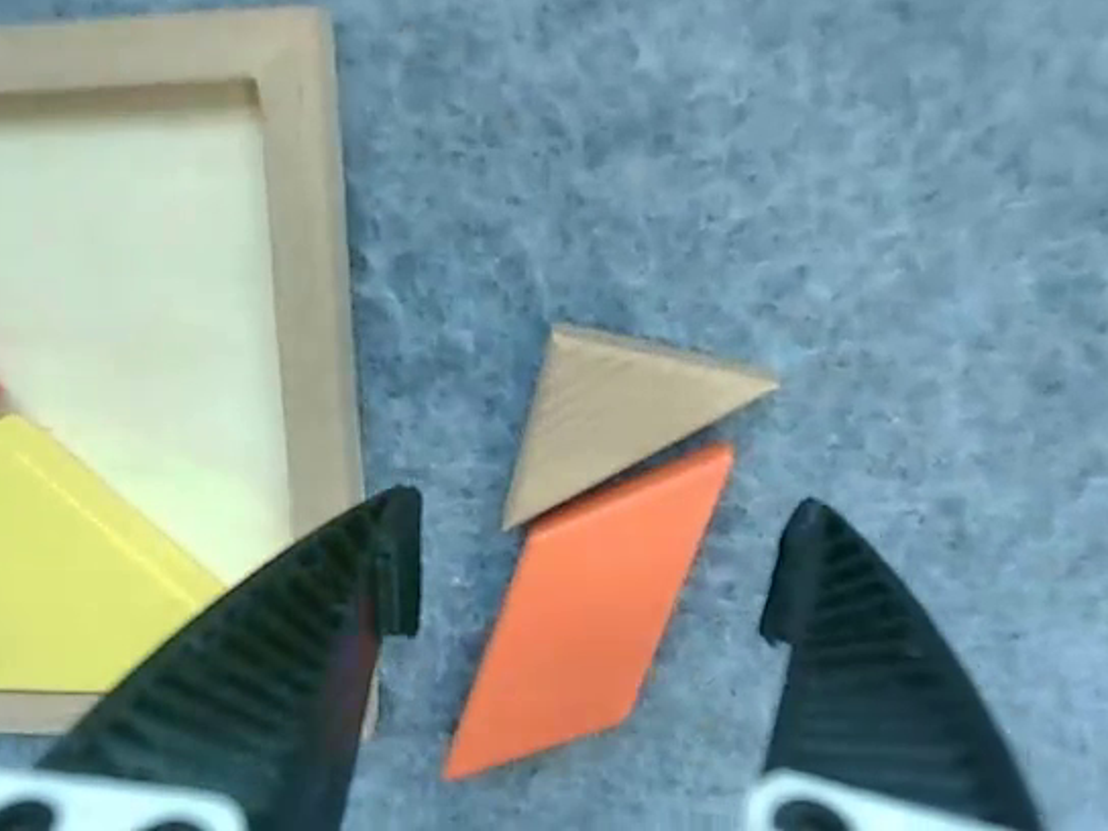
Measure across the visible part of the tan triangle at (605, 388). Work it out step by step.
Real size ≈ 2.3 cm
Opposite edges: (573, 327), (642, 459)
Size in pixels = √((642 − 573)² + (459 − 327)²) = 149 px
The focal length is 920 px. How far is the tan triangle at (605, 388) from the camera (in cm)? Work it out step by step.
Depth = focal length × real size ÷ size in pixels = 920 × 2.3 ÷ 149 = 14.2 cm
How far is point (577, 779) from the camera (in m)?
0.162
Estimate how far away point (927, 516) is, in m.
0.145
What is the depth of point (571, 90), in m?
0.137
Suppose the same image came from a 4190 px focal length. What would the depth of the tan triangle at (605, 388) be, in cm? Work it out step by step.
Depth = focal length × real size ÷ size in pixels = 4190 × 2.3 ÷ 149 = 64.7 cm
